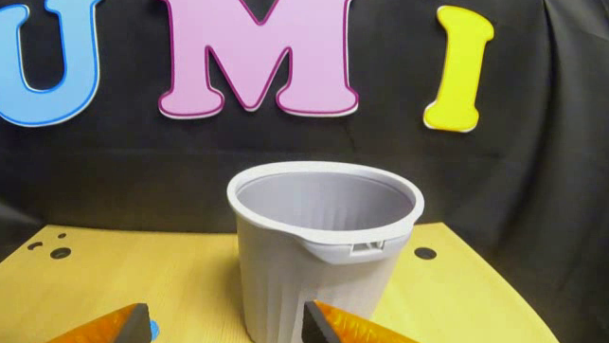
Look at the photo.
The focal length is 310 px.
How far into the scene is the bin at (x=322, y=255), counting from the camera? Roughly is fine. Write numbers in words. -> Twenty-four centimetres
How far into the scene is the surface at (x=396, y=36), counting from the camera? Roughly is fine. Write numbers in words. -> Fifty-one centimetres
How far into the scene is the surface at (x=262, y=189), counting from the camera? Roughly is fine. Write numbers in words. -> Forty centimetres
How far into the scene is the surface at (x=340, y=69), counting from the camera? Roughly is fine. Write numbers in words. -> Fifty-two centimetres
